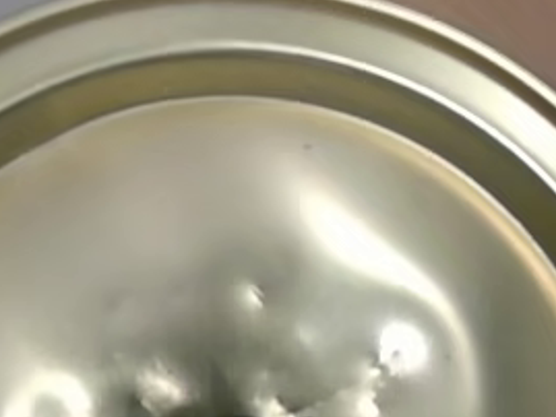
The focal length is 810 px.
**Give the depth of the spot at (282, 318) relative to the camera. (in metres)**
roughly 0.141 m

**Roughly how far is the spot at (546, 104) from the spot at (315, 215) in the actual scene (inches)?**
roughly 1.7 in

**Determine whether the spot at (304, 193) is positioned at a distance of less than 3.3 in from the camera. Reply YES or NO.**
NO

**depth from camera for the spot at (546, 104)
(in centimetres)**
roughly 13.1 cm

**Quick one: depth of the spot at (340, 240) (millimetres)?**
roughly 142 mm

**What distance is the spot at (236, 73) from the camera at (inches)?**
roughly 5.5 in

